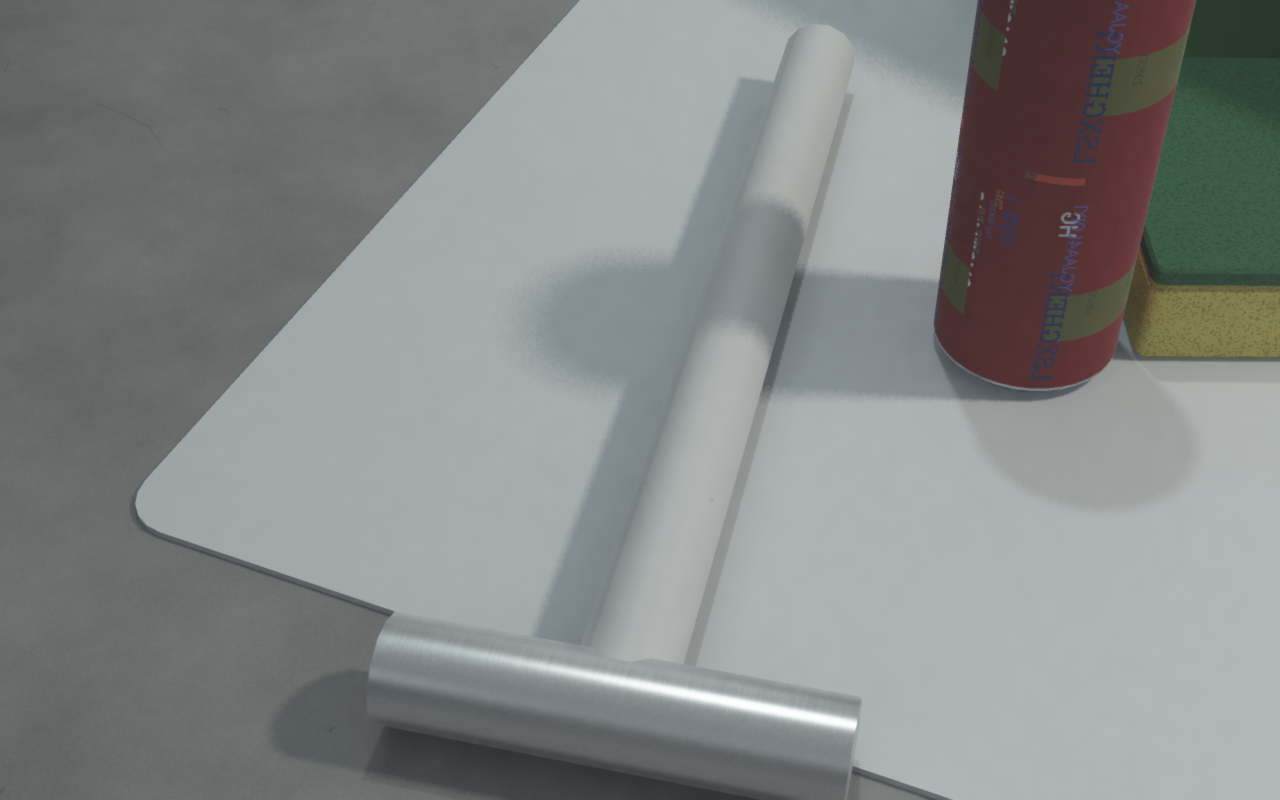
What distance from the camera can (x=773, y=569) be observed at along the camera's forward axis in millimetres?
452

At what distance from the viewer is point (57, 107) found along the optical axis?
0.62 meters

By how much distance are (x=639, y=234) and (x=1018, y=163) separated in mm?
146

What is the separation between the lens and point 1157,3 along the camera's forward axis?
0.42 meters

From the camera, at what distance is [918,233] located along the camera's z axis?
559 mm

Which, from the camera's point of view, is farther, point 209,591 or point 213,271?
point 213,271

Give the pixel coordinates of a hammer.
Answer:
(668, 537)

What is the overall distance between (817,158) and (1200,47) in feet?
0.51

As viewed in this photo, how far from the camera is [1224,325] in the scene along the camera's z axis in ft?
1.65

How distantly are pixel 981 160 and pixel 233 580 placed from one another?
22.3cm

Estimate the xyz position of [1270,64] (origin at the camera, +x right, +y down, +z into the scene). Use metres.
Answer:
(0.205, -0.109, 0.571)

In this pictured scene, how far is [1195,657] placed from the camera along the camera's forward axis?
0.43 metres

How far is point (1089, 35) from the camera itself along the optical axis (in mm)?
421

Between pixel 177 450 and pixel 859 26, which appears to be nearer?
pixel 177 450

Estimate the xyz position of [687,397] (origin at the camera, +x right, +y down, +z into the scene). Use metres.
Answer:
(0.013, -0.001, 0.465)

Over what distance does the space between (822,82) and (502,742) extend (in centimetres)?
27.5

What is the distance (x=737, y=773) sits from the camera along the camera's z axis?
38.6cm

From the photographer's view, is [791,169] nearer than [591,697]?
No
